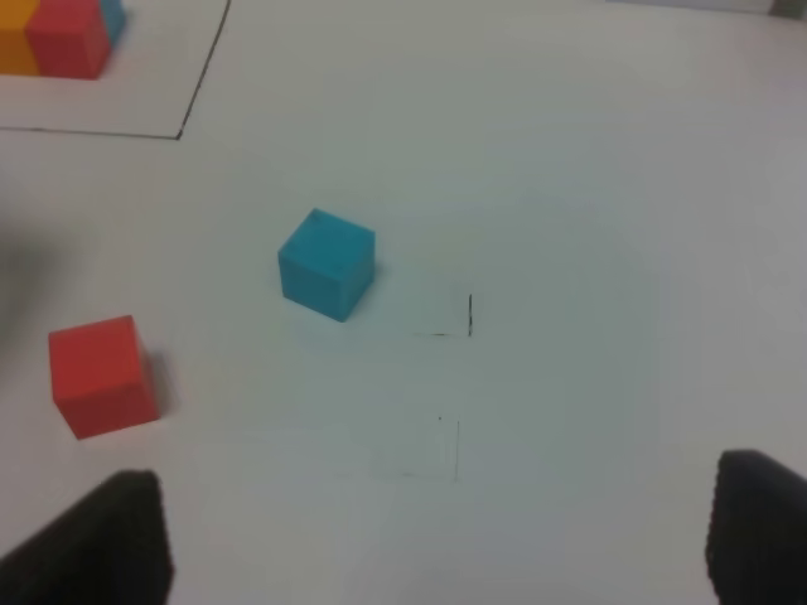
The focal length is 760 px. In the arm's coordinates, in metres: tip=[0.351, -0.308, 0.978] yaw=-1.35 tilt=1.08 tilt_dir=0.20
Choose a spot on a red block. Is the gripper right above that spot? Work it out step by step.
Red block: at (102, 373)
Spot straight below the gripper: below the image
Error right in the image ~ -0.140 m
Error up in the image ~ 0.156 m
Image right, in the arm's axes = (cos(yaw), sin(yaw)) = (cos(-1.35), sin(-1.35)) = (0.219, -0.976)
Image up, in the arm's axes = (-sin(yaw), cos(yaw)) = (0.976, 0.219)
Move = error right * image right + error up * image up = -0.140 * (0.219, -0.976) + 0.156 * (0.976, 0.219) = (0.122, 0.171) m
Goal = tip + move = (0.351, -0.308) + (0.122, 0.171) = (0.473, -0.137) m
Distance to move = sqrt(0.122**2 + 0.171**2) = 0.210 m
Lined up (within 0.02 m)? 0.210 >= 0.02, so no
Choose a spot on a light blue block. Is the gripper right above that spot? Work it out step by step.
Light blue block: at (325, 264)
Spot straight below the gripper: below the image
Error right in the image ~ -0.038 m
Error up in the image ~ 0.231 m
Image right, in the arm's axes = (cos(yaw), sin(yaw)) = (cos(-1.35), sin(-1.35)) = (0.219, -0.976)
Image up, in the arm's axes = (-sin(yaw), cos(yaw)) = (0.976, 0.219)
Move = error right * image right + error up * image up = -0.038 * (0.219, -0.976) + 0.231 * (0.976, 0.219) = (0.217, 0.088) m
Goal = tip + move = (0.351, -0.308) + (0.217, 0.088) = (0.568, -0.220) m
Distance to move = sqrt(0.217**2 + 0.088**2) = 0.234 m
Lined up (within 0.02 m)? 0.234 >= 0.02, so no
